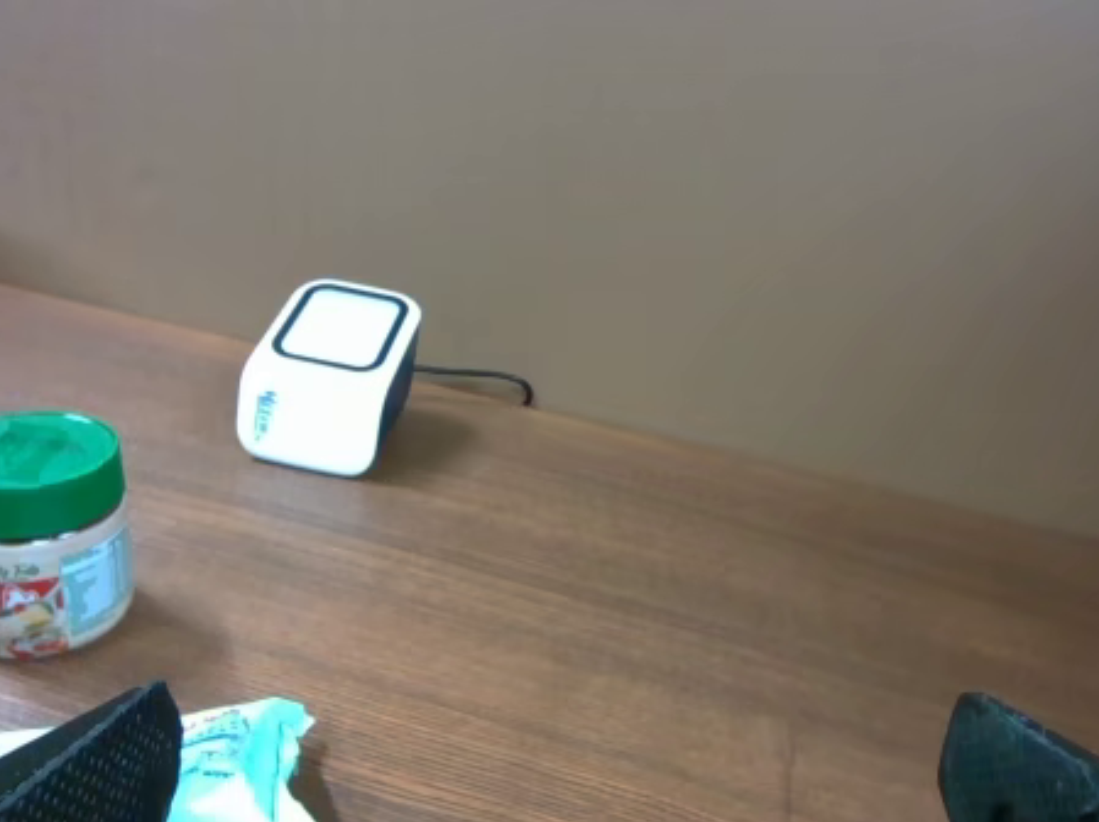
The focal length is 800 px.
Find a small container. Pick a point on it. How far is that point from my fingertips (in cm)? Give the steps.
Where the fingertips would meet: at (558, 729), depth ~ 9.5 cm
Small container: at (25, 485), depth ~ 29.2 cm
Ahead = object depth - fingertip depth = 29.2 - 9.5 = 19.7 cm
Right of the fingertips ~ -19.8 cm
Down from the fingertips ~ -1.7 cm
Straight-line distance = sqrt(ahead**2 + right**2 + down**2) = sqrt(19.7**2 + (-19.8)**2 + (-1.7)**2) = 28.0 cm
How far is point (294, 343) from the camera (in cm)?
49.8
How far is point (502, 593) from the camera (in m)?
0.420
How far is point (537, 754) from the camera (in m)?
0.326
